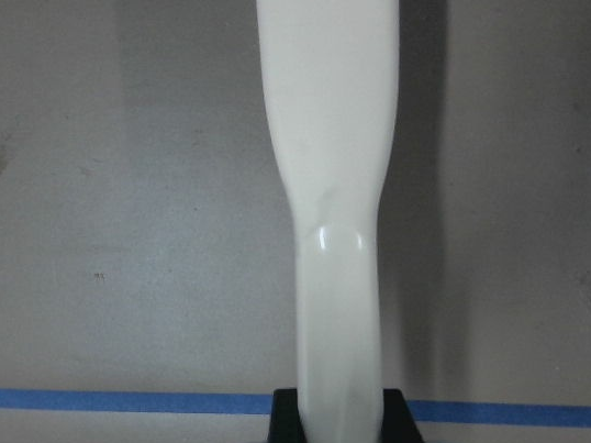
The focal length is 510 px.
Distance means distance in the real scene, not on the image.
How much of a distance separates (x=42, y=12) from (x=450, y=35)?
0.16 meters

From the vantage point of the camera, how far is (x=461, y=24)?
0.19m

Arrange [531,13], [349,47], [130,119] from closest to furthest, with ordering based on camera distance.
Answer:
[349,47] → [531,13] → [130,119]

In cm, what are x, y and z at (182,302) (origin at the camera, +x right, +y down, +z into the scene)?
(-4.9, 3.5, 22.2)

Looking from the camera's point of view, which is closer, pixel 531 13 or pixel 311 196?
pixel 311 196

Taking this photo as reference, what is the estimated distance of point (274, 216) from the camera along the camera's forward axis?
0.695ft

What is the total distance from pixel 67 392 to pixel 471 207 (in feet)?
0.65

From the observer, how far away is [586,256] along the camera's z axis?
0.20 meters

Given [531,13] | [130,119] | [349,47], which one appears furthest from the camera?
[130,119]

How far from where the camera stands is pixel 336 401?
138 millimetres

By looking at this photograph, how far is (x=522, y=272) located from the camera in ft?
0.68

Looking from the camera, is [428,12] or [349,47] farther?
[428,12]

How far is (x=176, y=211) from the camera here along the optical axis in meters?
0.21

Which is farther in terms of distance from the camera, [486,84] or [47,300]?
[47,300]

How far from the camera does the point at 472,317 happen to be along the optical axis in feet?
0.69

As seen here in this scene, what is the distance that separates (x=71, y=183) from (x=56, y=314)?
6.0cm

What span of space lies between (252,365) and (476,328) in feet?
0.32

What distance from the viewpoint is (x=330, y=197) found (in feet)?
0.48

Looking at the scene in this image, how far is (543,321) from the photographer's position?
0.21 m

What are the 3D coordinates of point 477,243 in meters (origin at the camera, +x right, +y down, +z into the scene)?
(0.074, 0.009, 0.206)

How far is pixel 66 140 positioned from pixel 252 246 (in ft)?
0.29

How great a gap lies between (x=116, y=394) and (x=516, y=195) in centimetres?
19.4

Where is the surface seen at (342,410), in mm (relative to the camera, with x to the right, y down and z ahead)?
(13, 52, 138)
